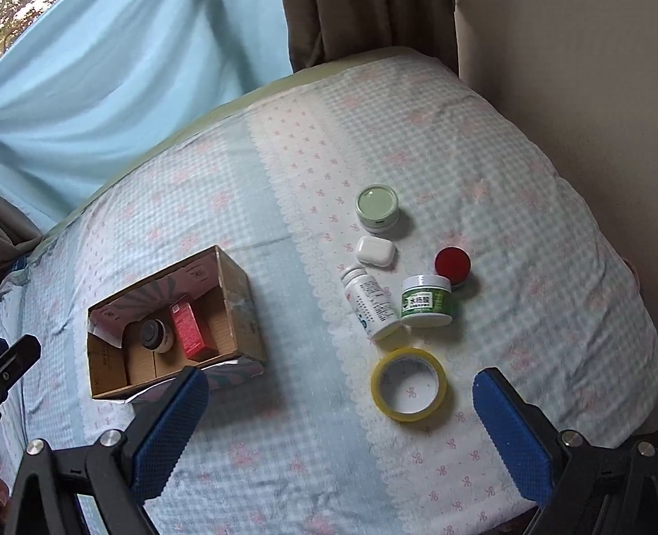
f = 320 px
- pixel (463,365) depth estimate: 385 millimeters
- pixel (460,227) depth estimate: 468 millimeters
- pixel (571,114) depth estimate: 484 millimeters
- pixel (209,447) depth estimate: 412 millimeters
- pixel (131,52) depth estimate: 645 millimeters
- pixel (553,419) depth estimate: 309 millimeters
